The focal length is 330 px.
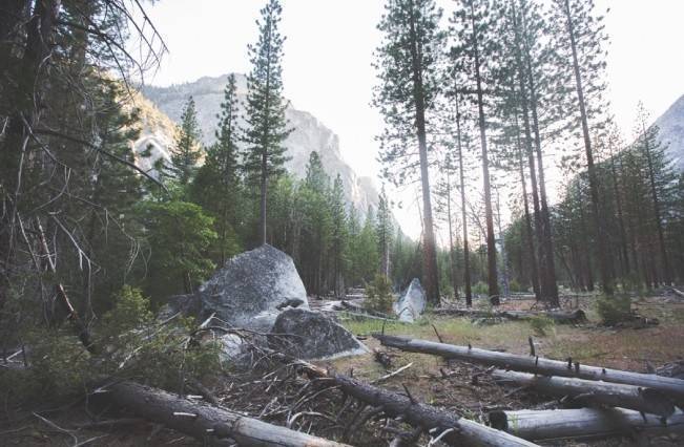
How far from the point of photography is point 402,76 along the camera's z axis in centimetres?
1658

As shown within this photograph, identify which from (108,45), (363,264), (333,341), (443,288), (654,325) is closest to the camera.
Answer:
(108,45)

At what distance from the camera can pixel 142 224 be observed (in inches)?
744

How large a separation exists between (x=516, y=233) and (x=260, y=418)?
49.9 metres

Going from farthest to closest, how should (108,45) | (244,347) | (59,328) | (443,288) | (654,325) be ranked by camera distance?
(443,288) → (654,325) → (244,347) → (59,328) → (108,45)

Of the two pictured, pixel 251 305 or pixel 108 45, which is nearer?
pixel 108 45

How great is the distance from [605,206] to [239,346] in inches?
1313

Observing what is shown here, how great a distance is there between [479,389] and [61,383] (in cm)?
545

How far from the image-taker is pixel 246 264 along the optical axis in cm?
1169

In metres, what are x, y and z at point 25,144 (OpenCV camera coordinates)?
(-2.70, -0.68, 2.78)

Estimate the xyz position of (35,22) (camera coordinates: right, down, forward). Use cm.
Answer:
(-291, -191, 308)

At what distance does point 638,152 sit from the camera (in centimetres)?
3102

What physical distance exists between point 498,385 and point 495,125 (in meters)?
15.5

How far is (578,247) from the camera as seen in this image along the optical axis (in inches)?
1438

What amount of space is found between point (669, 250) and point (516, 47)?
117 feet

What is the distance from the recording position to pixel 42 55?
117 inches

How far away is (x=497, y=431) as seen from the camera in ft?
9.31

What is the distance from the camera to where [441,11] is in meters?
16.1

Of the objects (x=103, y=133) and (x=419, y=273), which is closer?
(x=103, y=133)

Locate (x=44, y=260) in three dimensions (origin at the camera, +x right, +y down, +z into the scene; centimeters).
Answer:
(-343, 43, 375)

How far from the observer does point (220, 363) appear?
4.95m

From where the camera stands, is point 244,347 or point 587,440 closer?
point 587,440

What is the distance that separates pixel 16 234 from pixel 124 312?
1.54m
